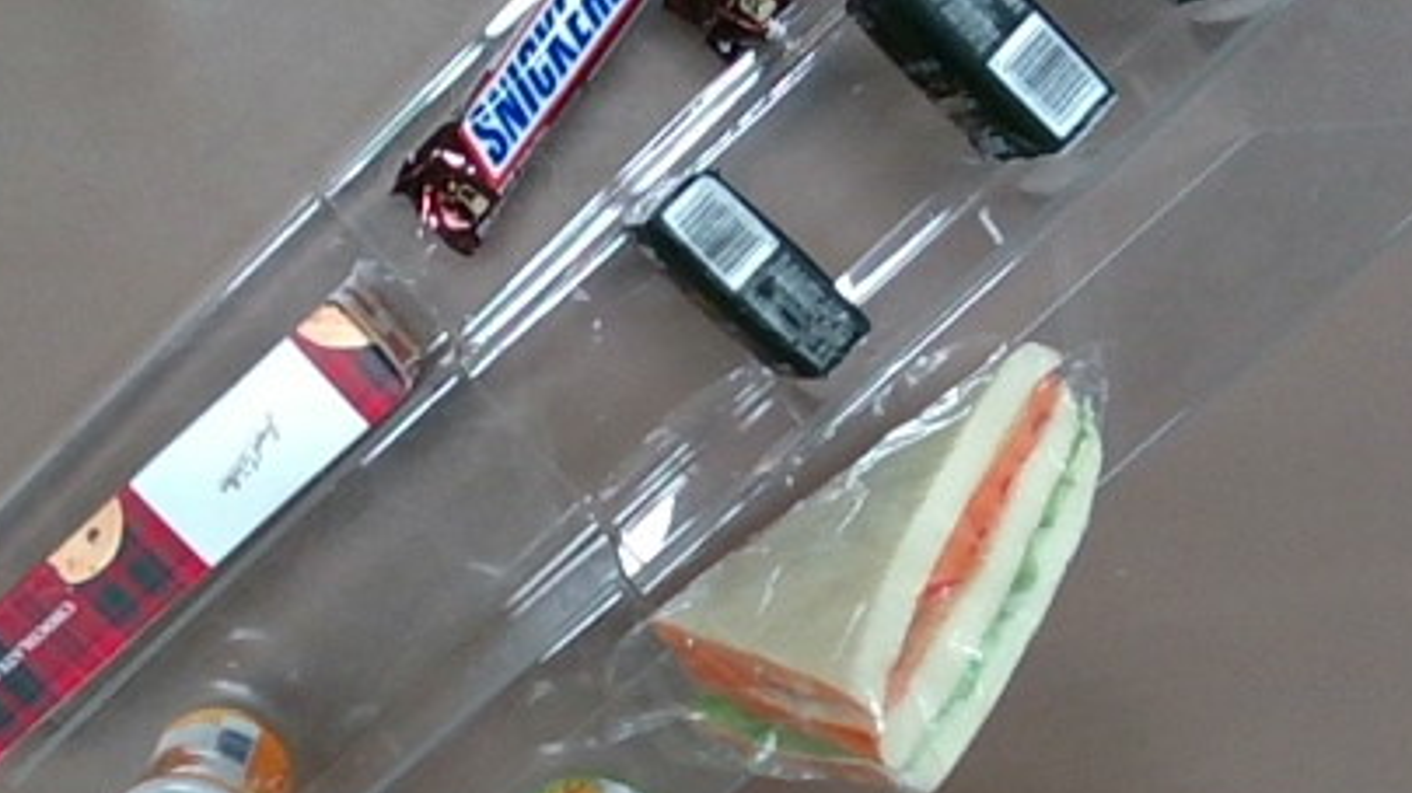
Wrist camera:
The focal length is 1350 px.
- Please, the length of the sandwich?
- The real-world length of the sandwich comes to approximately 128 millimetres.
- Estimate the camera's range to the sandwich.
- The sandwich is at a depth of 318 millimetres.
